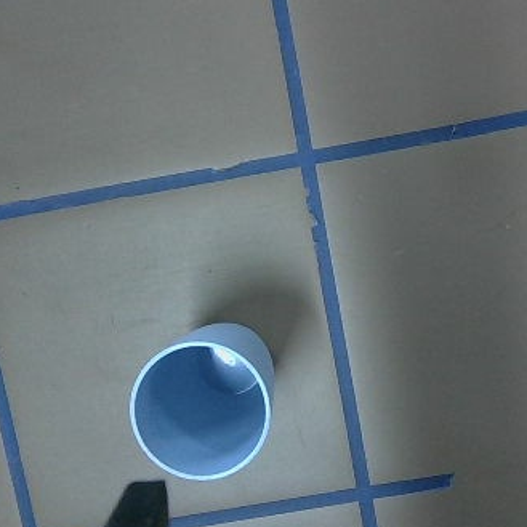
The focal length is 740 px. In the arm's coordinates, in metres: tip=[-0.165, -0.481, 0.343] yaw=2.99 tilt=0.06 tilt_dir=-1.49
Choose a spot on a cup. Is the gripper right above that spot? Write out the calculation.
Cup: pixel (201, 407)
Going straight down, the gripper lands at: (360, 289)
Offset right in the picture ≈ -0.108 m
Offset up in the picture ≈ -0.074 m
Picture right, in the arm's axes = (cos(yaw), sin(yaw)) = (cos(2.99), sin(2.99)) = (-0.989, 0.151)
Picture up, in the arm's axes = (-sin(yaw), cos(yaw)) = (-0.151, -0.989)
Move = offset right × picture right + offset up × picture up = -0.108 × (-0.989, 0.151) + (-0.074) × (-0.151, -0.989) = (0.118, 0.057) m
New position = tip + move = (-0.165, -0.481) + (0.118, 0.057) = (-0.047, -0.424) m
Distance to move = √(0.118² + 0.057²) = 0.131 m
Lined up (within 0.02 m)? 0.131 ≥ 0.02, so no
